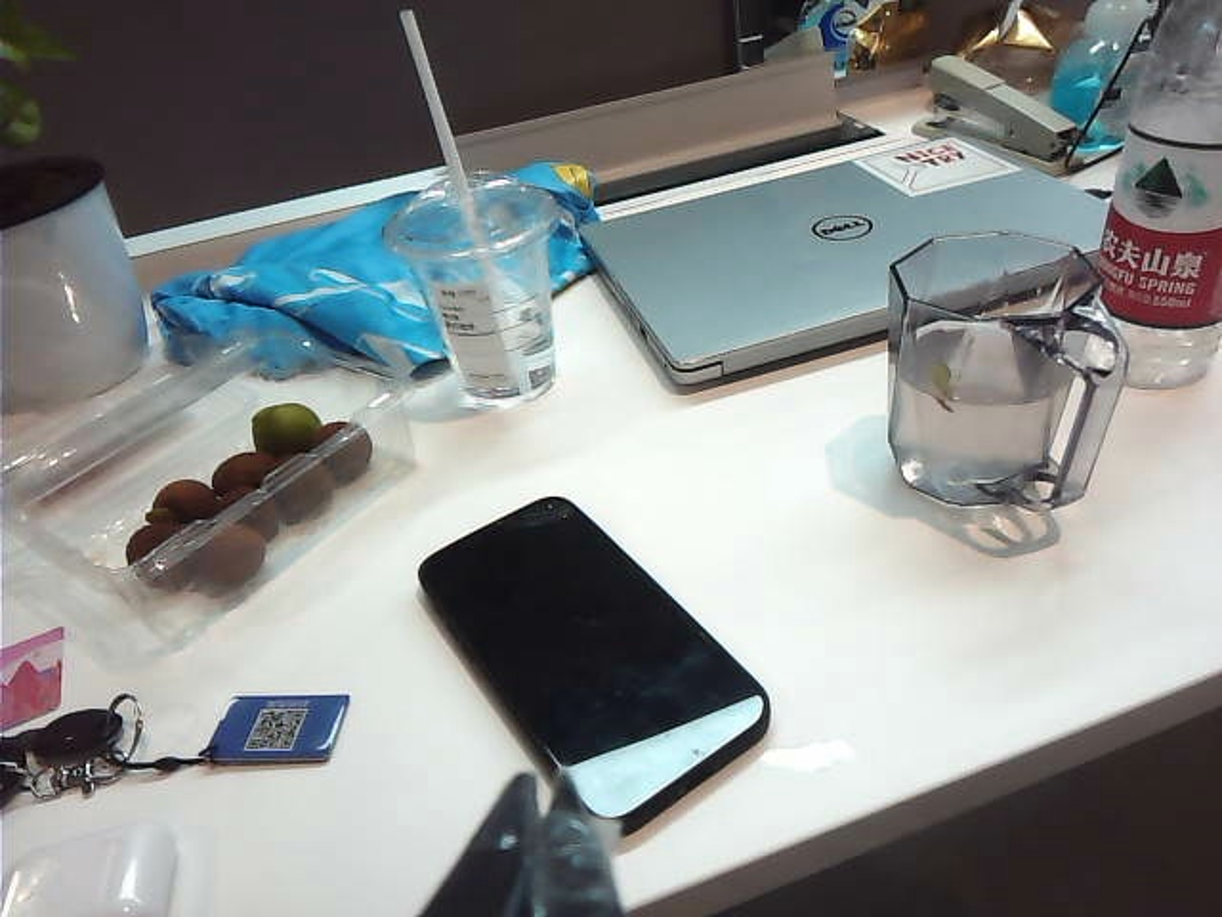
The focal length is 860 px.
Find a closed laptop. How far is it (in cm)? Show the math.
Location: (841, 237)
Edge pixels: (625, 308), (1084, 193)
Span in the image = sqrt((1084 - 625)^2 + (308 - 193)^2) = 473 px
True span ≈ 32.6 cm
Depth = focal length * true span / span in the image = 860 * 32.6 / 473 = 59.3 cm
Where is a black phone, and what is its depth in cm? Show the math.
Location: (594, 652)
Edge pixels: (511, 731), (657, 585)
Span in the image = sqrt((657 - 511)^2 + (731 - 585)^2) = 206 px
True span ≈ 8.4 cm
Depth = focal length * true span / span in the image = 860 * 8.4 / 206 = 35.1 cm
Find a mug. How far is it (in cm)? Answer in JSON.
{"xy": [993, 373], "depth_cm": 34.4}
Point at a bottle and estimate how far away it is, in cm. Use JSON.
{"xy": [1169, 251], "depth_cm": 41.3}
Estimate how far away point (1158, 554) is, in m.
0.362
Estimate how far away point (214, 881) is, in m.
0.298
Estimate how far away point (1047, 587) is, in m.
0.355
